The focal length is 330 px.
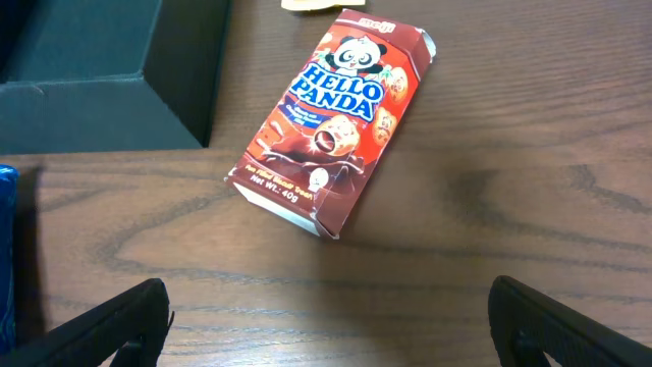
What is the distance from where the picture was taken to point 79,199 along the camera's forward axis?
0.754 feet

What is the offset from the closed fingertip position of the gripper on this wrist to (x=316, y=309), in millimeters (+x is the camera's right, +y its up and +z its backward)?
(-4, -39, -96)

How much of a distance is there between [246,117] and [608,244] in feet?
0.805

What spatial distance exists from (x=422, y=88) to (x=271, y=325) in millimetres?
191

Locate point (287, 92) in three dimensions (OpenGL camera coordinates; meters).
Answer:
(-0.022, 0.055, -0.202)

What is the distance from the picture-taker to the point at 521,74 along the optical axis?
0.240 meters

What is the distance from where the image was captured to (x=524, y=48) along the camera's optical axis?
24.9 cm

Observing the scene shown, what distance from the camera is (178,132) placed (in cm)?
21.4

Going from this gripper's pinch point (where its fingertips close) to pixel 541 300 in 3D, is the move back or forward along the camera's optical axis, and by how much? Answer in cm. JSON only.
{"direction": "back", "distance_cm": 1.8}

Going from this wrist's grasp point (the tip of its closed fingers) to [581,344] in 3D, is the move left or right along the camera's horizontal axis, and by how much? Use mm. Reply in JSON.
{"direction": "right", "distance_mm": 48}

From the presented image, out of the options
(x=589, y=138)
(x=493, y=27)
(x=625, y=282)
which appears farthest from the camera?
(x=493, y=27)

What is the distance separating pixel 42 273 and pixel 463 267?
26.4 cm

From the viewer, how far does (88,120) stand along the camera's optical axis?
20.0 cm

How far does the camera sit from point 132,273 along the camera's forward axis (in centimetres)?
20.7

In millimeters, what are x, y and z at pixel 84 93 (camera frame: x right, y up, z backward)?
(-127, 47, -174)

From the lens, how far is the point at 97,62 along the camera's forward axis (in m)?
0.275

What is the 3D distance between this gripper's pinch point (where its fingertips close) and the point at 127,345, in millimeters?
52

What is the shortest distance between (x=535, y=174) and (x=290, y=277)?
0.168 metres

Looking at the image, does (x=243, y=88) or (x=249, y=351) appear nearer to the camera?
(x=249, y=351)

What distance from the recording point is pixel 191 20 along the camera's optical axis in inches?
8.66

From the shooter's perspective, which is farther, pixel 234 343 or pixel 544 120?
pixel 544 120

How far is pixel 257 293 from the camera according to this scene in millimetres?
197

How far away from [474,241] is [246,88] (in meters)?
0.194

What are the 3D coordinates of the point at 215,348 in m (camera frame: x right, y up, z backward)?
(-0.061, -0.095, -0.187)

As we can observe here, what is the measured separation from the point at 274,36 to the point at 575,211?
0.819 ft

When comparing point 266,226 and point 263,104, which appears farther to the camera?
point 263,104

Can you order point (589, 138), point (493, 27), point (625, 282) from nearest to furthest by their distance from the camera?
point (625, 282)
point (589, 138)
point (493, 27)
